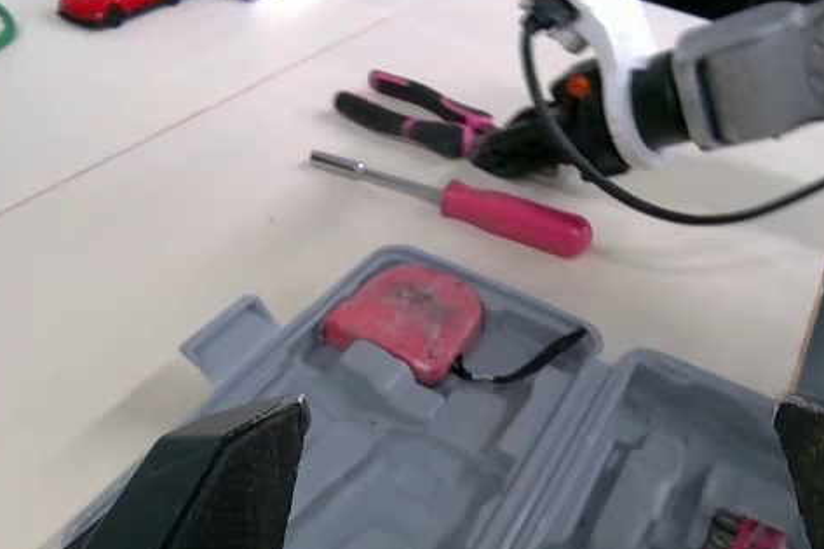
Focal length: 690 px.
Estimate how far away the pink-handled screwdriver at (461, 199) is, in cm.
42.2
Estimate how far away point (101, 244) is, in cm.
34.8
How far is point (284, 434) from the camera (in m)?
0.091
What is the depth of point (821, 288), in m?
0.398
